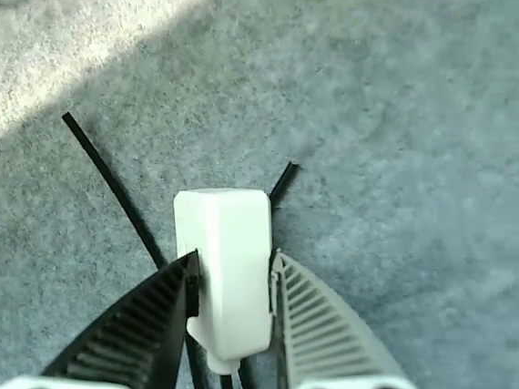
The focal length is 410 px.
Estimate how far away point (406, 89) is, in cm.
11.9
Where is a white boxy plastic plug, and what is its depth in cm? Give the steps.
Pixel: (220, 230)
Opposite edges: (221, 189), (229, 361)
Size in pixels = √((229 - 221)² + (361 - 189)²) = 172 px
Actual size ≈ 5.2 cm
Distance from the camera = focal length × actual size / size in pixels = 410 × 5.2 / 172 = 12.4 cm
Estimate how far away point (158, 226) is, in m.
0.157
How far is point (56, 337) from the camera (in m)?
0.193
